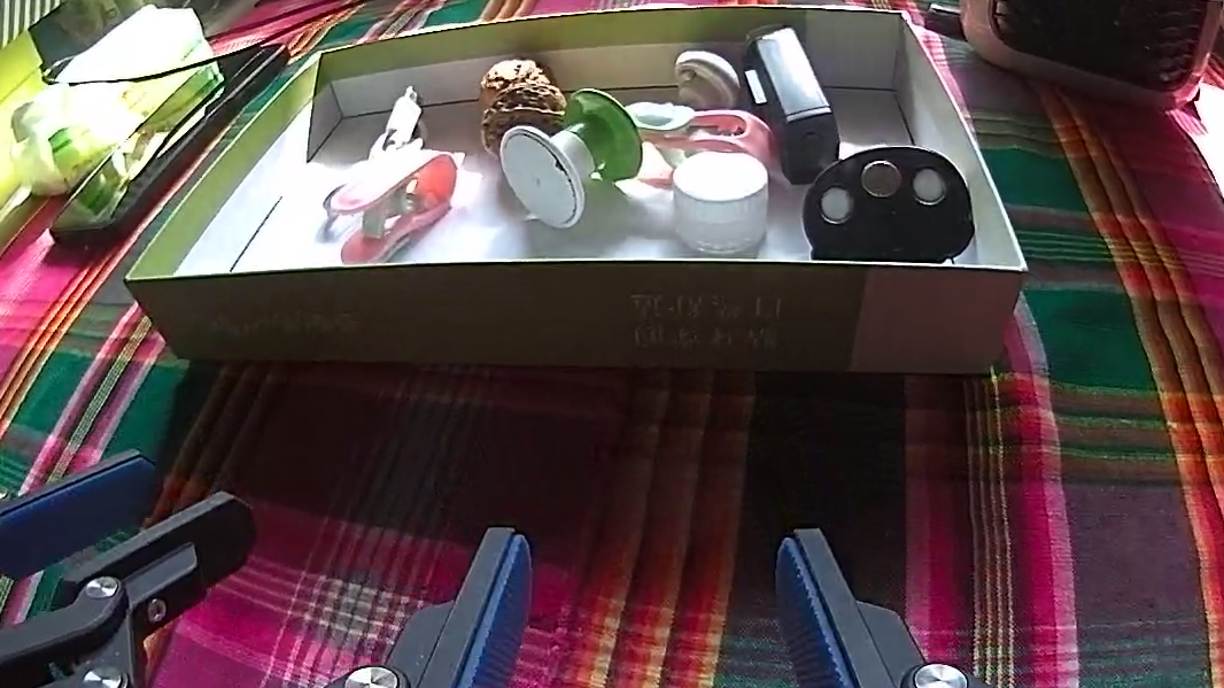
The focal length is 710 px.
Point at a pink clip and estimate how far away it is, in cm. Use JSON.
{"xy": [400, 192], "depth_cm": 20.7}
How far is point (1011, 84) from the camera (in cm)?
25.8
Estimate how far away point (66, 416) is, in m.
0.192
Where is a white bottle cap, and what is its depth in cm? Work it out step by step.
Pixel: (719, 192)
Opposite edges: (674, 203), (766, 203)
Apparent span = 766 − 674 = 92 px
Real span ≈ 2.5 cm
Distance = focal length × real span ÷ apparent span = 710 × 2.5 ÷ 92 = 19.3 cm
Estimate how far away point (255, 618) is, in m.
0.141
